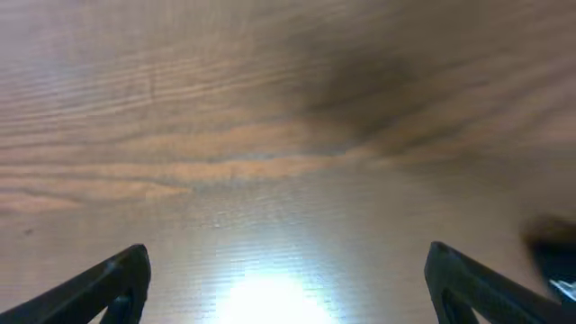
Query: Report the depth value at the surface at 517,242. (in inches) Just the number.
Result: 7.7
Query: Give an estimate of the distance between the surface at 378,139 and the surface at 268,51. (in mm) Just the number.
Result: 112
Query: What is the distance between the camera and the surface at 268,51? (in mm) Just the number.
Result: 238
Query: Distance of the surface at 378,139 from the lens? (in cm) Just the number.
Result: 21.7
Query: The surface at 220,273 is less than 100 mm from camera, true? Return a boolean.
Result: False
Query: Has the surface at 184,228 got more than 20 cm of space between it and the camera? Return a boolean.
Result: True
